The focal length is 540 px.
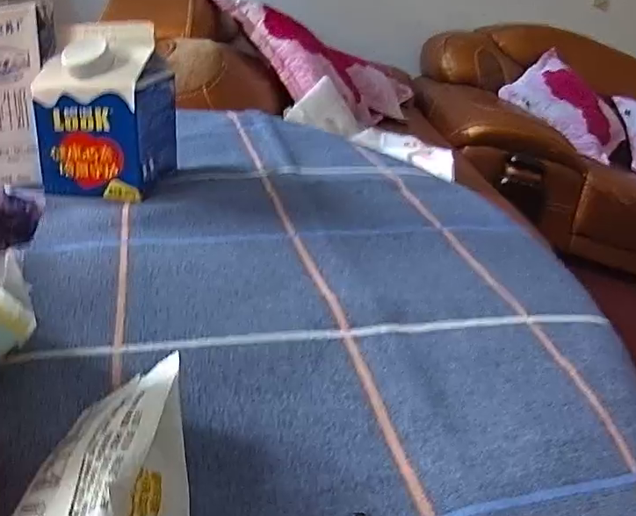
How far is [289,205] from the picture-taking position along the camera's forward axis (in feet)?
1.038

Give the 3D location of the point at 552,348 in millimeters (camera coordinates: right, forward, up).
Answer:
(102, 215, -32)

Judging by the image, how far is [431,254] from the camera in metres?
0.278

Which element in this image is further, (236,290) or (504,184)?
(504,184)

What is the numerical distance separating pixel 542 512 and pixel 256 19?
1.353 m

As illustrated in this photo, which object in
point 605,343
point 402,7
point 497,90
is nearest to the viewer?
point 605,343

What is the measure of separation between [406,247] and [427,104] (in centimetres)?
184.2

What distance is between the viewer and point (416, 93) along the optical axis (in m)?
2.140

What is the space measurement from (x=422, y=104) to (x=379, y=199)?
181.2cm

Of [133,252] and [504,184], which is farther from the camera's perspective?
[504,184]

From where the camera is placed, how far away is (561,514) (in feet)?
0.452

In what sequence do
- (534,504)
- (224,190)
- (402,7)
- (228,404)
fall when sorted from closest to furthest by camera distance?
(534,504)
(228,404)
(224,190)
(402,7)

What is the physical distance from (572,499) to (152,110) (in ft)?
0.946

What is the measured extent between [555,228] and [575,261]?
0.192m

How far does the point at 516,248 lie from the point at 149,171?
218 mm

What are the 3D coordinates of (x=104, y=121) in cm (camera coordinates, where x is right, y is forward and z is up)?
(-11.7, 29.2, 8.4)

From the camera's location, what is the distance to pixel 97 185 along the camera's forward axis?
1.012 feet

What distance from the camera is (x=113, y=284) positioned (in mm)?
224

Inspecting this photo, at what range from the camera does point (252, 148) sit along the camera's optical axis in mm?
396

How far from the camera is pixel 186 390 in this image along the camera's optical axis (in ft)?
0.559

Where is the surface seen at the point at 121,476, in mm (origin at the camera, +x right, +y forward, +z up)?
(-44, 111, -50)

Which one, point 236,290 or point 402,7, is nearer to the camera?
point 236,290

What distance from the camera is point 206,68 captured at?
3.574 feet
